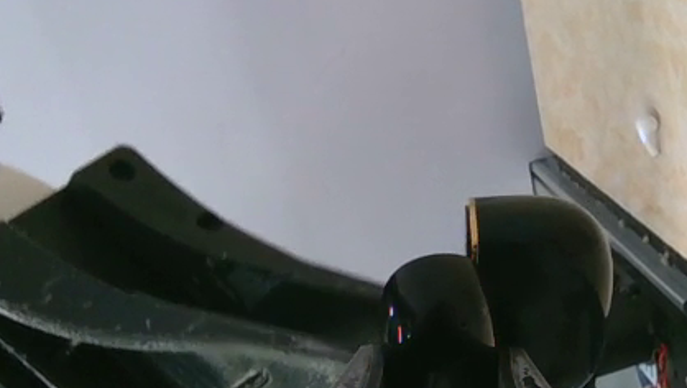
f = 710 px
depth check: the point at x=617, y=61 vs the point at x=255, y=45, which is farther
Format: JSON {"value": "point at x=255, y=45"}
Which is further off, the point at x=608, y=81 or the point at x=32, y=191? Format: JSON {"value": "point at x=608, y=81"}
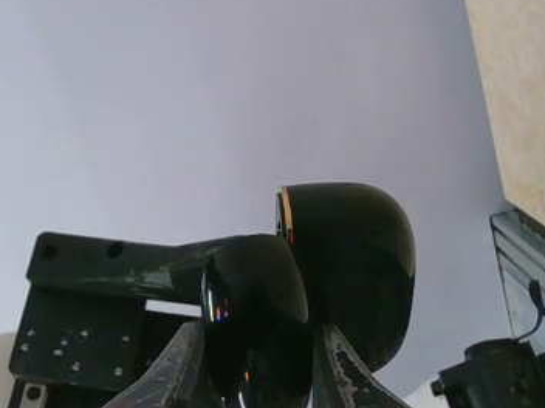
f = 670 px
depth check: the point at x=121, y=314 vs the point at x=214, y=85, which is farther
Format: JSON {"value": "point at x=214, y=85"}
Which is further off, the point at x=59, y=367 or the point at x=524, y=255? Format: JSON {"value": "point at x=524, y=255"}
